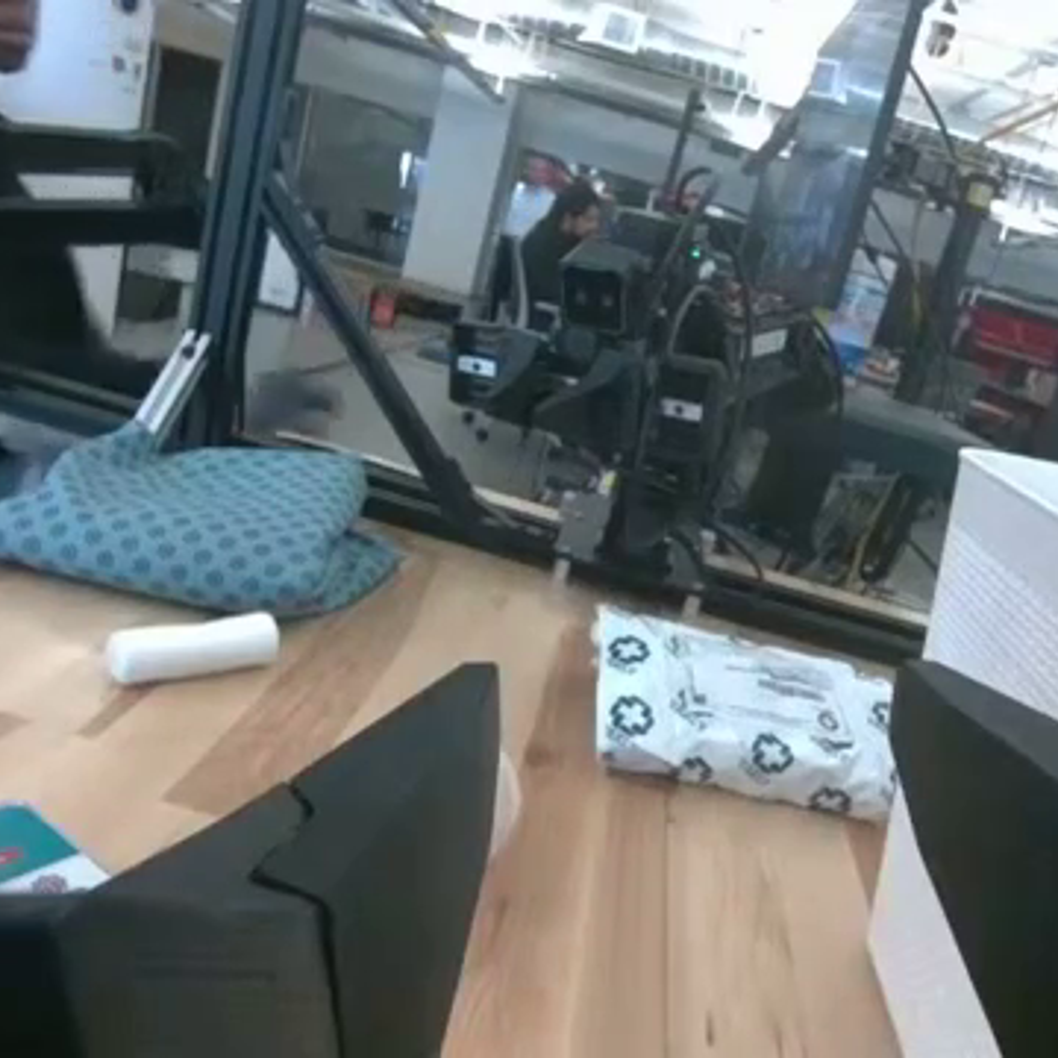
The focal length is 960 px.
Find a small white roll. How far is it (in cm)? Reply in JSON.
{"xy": [171, 650], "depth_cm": 46.0}
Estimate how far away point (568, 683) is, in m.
0.58
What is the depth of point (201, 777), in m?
0.40
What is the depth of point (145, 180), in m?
0.77
